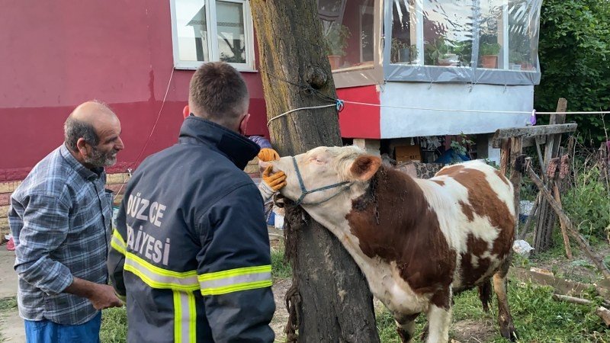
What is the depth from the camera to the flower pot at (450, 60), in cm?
825.8
